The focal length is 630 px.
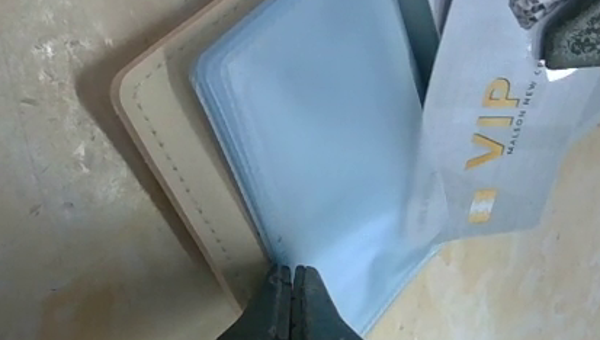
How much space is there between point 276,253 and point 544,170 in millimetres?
92

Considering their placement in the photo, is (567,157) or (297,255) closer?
(297,255)

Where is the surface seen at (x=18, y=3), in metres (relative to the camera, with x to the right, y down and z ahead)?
(-0.048, -0.028, 0.106)

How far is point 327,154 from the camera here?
0.484 ft

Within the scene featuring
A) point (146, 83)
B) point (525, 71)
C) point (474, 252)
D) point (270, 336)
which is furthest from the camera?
point (474, 252)

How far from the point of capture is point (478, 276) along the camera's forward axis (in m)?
0.216

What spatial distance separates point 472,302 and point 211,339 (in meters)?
0.108

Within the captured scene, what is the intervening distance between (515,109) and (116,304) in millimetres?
116

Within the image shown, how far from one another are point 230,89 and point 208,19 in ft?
0.047

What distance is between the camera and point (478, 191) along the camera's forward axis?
0.183 m

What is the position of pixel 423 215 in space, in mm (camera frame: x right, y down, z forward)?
(35, 13, 177)

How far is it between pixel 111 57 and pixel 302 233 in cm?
5.9

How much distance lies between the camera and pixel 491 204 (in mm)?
187

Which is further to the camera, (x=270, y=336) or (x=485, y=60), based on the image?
(x=485, y=60)

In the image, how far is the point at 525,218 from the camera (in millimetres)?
195

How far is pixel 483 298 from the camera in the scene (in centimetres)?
22.1

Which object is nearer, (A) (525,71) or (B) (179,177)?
(B) (179,177)

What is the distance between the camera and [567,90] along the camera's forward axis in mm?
177

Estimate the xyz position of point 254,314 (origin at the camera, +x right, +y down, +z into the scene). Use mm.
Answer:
(-8, 26, 110)

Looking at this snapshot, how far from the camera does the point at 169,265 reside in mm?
134

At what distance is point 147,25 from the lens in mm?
122

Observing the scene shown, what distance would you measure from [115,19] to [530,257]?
7.15 inches

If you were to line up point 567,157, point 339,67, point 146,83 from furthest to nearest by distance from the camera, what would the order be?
point 567,157, point 339,67, point 146,83
